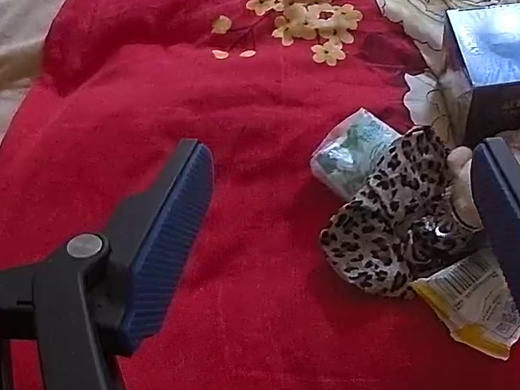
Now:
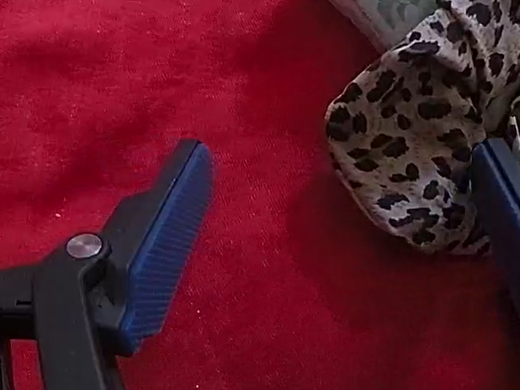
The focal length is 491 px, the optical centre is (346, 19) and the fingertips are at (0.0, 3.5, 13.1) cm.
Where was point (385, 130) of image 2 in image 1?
[347, 240]
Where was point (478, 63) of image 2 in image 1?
[384, 206]
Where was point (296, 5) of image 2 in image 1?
[310, 187]
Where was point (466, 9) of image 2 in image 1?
[376, 184]
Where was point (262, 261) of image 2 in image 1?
[296, 301]
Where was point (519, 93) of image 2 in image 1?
[416, 218]
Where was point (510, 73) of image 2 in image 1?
[406, 209]
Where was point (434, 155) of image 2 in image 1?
[371, 249]
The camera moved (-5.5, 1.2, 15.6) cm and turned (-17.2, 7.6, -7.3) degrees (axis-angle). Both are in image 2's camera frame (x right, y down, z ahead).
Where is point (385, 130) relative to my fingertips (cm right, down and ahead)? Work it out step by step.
In image 1: (347, 240)
Lens distortion: large, but it mostly cancels out here
Corrected for the turn = (347, 240) rotated by (17.2, -7.6, 7.3) degrees = (267, 76)
Shift in x = 267 − 385 = -118 px
Pixels from centre = 267 − 346 = -79 px
Depth = (focal length × move right − pixels from centre × move ahead) ÷ shift = (491 × (-5.5) − (-79) × 15.6) ÷ (-118) = (-2700.5 − (-1232.4)) ÷ (-118) = -1468.1 ÷ (-118) = 12.4 cm
Right of the camera = (x − centre x) × depth ÷ focal length = (385 − 346) × 12.4 ÷ 491 = 1.0 cm
Down from the camera = (y − centre y) × depth ÷ focal length = (130 − 19) × 12.4 ÷ 491 = 2.8 cm
From the fingertips = (right, down, depth) − fingertips = (1.0, 2.8, 12.4) − (0.0, 3.5, 13.1) = (1.0, -0.7, -0.7) cm
Is that point where the fingertips would close? yes
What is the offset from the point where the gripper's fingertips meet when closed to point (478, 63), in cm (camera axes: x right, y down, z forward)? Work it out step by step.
In image 1: (384, 206)
Lens distortion: small
Corrected for the turn = (384, 206) rotated by (17.2, -7.6, 7.3) degrees = (305, 50)
Shift in x = 305 − 478 = -173 px
Pixels from centre = 305 − 346 = -41 px
Depth = (focal length × move right − pixels from centre × move ahead) ÷ shift = (491 × (-5.5) − (-41) × 15.6) ÷ (-173) = (-2700.5 − (-639.6)) ÷ (-173) = -2060.9 ÷ (-173) = 11.9 cm
Right of the camera = (x − centre x) × depth ÷ focal length = (478 − 346) × 11.9 ÷ 491 = 3.2 cm
Down from the camera = (y − centre y) × depth ÷ focal length = (63 − 19) × 11.9 ÷ 491 = 1.1 cm
From the fingertips = (right, down, depth) − fingertips = (3.2, 1.1, 11.9) − (0.0, 3.5, 13.1) = (3.2, -2.4, -1.2) cm
Is that point where the fingertips would close? no
